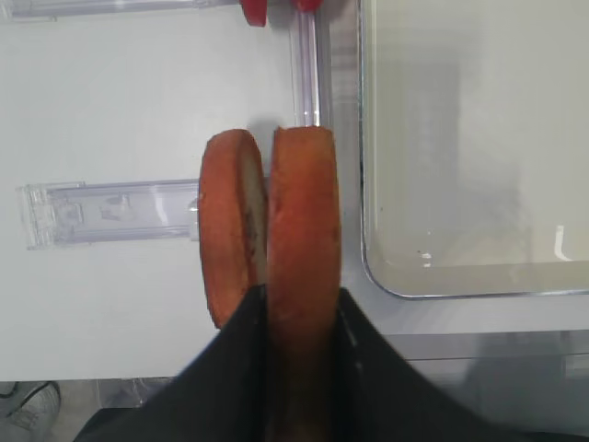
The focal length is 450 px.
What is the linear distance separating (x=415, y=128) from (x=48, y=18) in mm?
213

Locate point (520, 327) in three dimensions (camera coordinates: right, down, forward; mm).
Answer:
(141, 79, 284)

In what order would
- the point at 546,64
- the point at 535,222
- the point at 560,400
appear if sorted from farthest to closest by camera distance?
the point at 560,400 → the point at 535,222 → the point at 546,64

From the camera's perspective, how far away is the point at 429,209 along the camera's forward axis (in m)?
0.267

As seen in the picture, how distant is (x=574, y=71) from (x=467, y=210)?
93mm

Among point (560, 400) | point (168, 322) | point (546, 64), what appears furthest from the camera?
point (560, 400)

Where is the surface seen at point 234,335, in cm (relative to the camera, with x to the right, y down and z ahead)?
(-1.2, 2.7, 9.0)

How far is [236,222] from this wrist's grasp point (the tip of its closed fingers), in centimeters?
5.9

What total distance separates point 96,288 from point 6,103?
12.0 centimetres

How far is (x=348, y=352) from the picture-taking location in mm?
84

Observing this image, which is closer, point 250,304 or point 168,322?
point 250,304

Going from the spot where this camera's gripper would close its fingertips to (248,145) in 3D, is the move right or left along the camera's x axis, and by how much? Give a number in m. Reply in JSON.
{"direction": "left", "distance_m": 0.023}

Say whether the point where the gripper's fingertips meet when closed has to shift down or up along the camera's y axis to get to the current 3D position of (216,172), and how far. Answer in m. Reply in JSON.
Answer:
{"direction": "up", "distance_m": 0.039}

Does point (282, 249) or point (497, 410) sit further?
point (497, 410)

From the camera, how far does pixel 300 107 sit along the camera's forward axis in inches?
10.05

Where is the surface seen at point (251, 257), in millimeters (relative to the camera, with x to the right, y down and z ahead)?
(-18, 23, 180)

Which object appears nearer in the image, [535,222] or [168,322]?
[535,222]

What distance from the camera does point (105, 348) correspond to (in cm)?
29.2

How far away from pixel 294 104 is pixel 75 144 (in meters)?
0.129

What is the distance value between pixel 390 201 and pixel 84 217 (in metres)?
0.184

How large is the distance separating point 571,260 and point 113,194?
0.902 feet

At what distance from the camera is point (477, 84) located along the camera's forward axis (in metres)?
0.250

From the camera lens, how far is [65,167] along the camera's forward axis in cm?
26.7

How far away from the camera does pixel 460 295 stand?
0.841ft

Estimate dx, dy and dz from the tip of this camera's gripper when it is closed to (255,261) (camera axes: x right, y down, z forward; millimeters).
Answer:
(-18, -3, 65)

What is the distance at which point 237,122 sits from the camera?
10.18 inches

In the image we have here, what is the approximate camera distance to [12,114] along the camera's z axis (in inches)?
10.32
